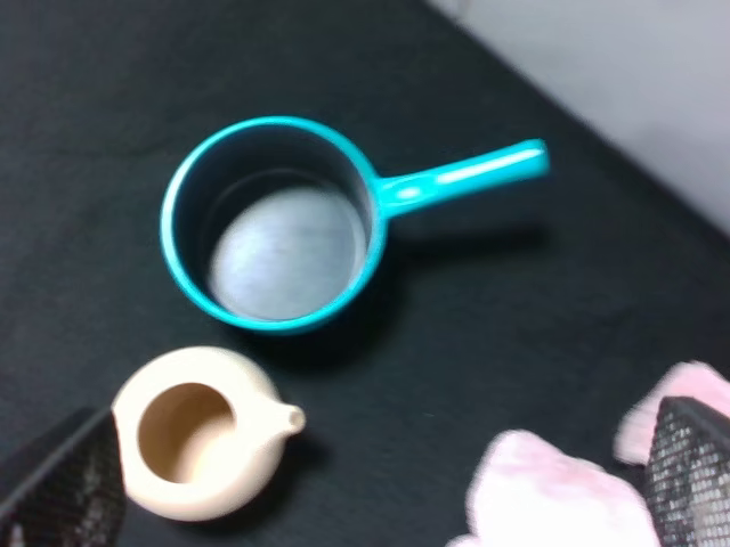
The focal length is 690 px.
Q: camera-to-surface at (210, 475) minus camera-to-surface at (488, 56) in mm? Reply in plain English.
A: -107 mm.
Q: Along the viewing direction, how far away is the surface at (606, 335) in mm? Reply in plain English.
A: Roughly 415 mm from the viewpoint.
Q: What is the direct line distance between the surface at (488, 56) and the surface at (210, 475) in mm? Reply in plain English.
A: 306 mm or so.
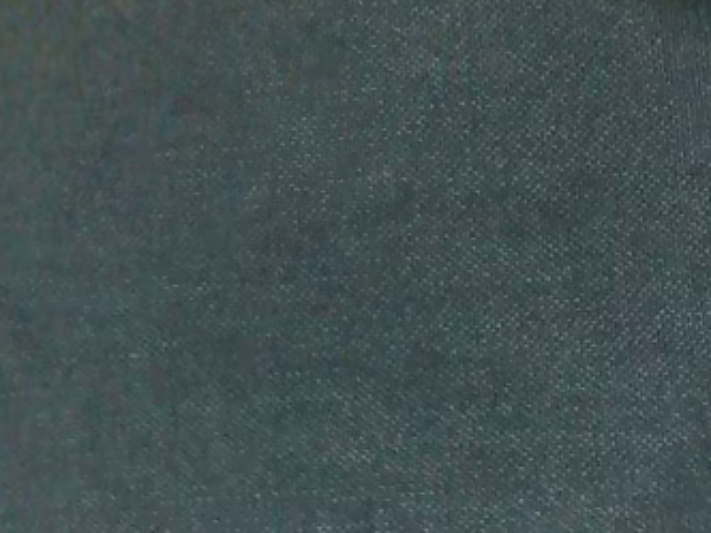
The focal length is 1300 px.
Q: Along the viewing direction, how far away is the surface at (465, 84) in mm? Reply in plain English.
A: Roughly 363 mm from the viewpoint.
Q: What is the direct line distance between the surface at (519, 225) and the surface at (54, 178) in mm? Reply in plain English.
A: 131 mm or so.
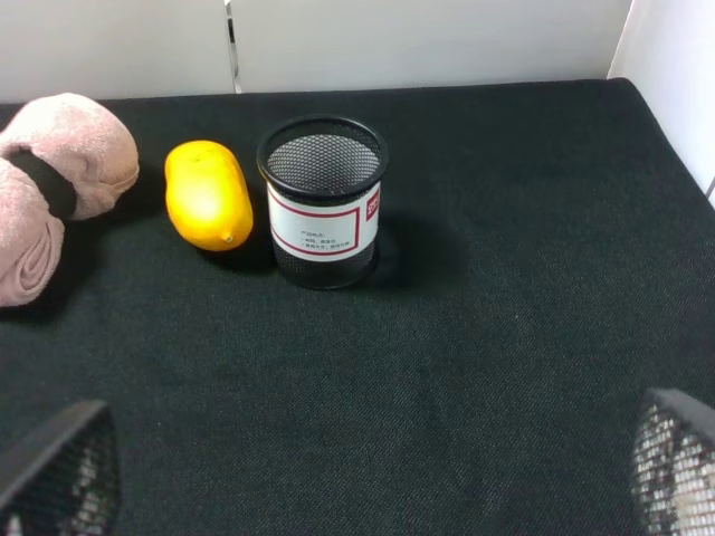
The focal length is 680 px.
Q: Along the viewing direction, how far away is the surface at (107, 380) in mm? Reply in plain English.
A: Roughly 440 mm from the viewpoint.
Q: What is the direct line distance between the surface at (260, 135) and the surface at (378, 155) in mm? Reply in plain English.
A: 191 mm or so.
